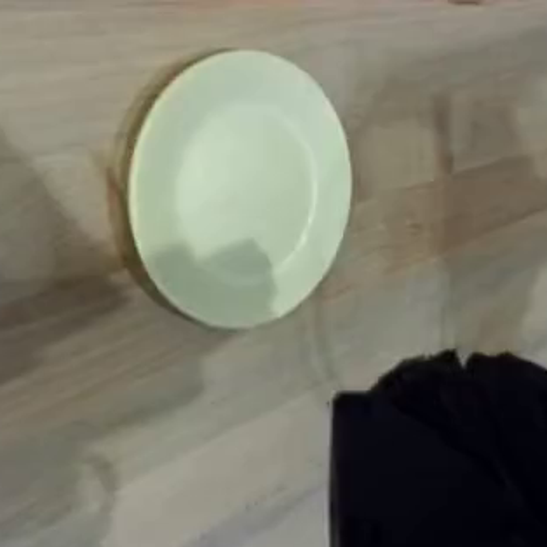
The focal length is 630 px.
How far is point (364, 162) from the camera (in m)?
0.323
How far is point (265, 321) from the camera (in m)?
0.295
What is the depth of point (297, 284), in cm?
30.3
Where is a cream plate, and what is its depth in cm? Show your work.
Location: (243, 173)
Edges: (240, 51), (240, 326)
Apparent size = 326 - 51 = 275 px
Actual size ≈ 11.5 cm
Distance from the camera = focal length * actual size / apparent size = 630 * 11.5 / 275 = 26.3 cm
